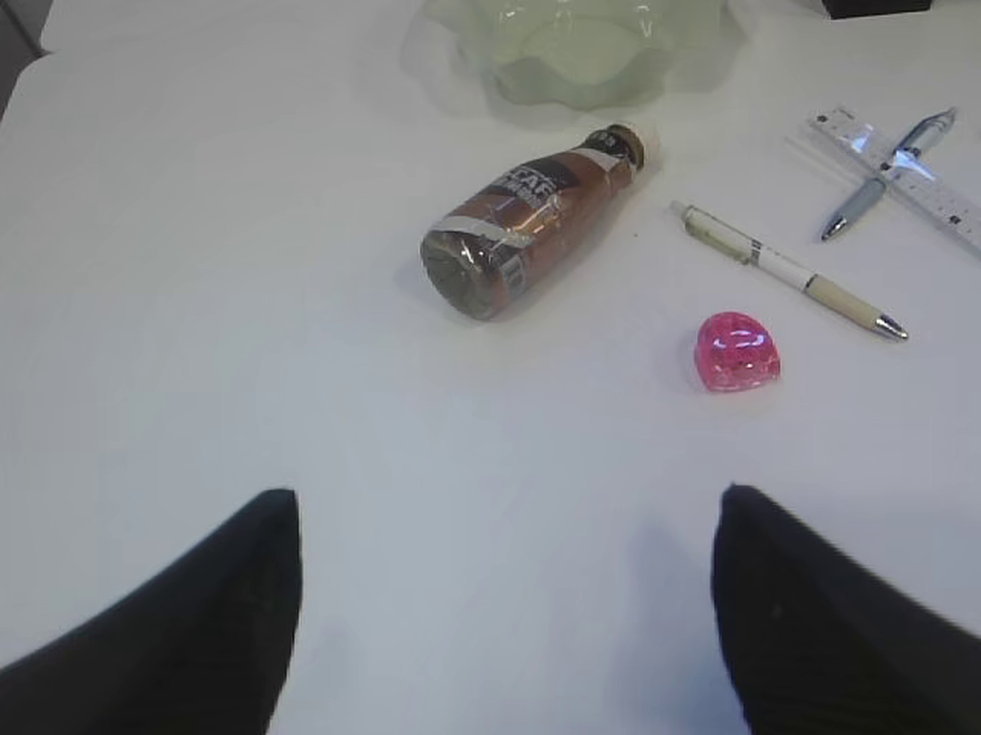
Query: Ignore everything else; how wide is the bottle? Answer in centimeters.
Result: My estimate is 5.5 centimeters.
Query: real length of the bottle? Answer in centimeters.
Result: I'd say 15.7 centimeters.
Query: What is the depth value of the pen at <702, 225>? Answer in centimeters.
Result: It's roughly 44.6 centimeters from the lens.
